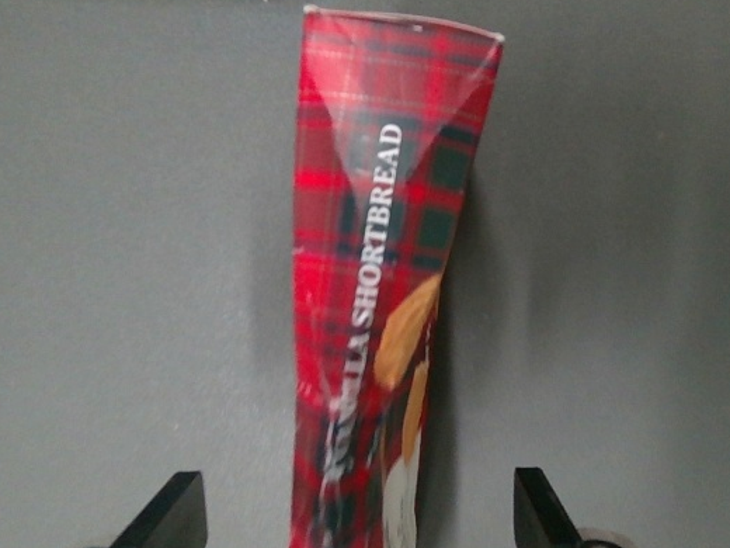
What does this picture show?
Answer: The picture shows a red tartan shortbread package on a grey surface, between two dark gripper fingers.
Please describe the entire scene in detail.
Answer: A narrow package with a red and dark green tartan design lies on a plain grey surface, with white lettering that includes the word "SHORTBREAD" running along it. Pale brown shapes are printed on its lower right side. Two dark gripper fingers are visible at the bottom left and bottom right of the view.
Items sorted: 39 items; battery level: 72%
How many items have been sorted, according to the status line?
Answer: 39 items
Which of the point at [483, 180] and the box near [379, 281] is at the greater distance from the camera?
Answer: I'd go with the point at [483, 180].
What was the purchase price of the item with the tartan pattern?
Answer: The photo cannot show that.
Depth of the point at [645, 122] from the viewer (inches)?
Answer: I'd say 8.0 in.
